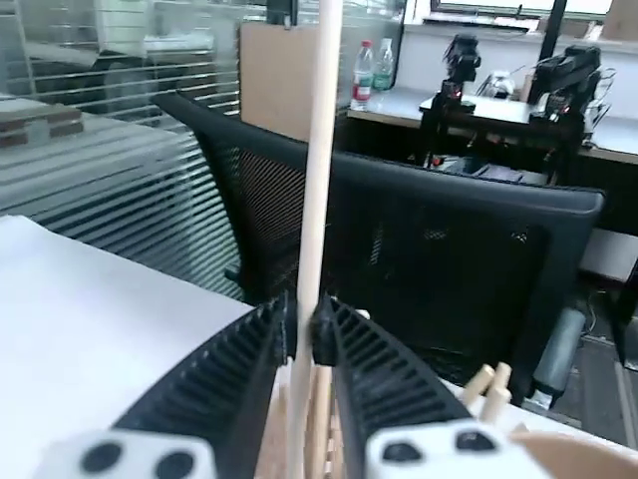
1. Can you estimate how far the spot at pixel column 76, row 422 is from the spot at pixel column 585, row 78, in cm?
102.9cm.
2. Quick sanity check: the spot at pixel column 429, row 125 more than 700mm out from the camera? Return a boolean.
True
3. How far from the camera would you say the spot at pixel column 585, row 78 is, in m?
0.916m.
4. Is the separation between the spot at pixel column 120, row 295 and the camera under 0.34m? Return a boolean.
False
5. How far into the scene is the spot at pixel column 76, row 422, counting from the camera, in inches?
13.5in.
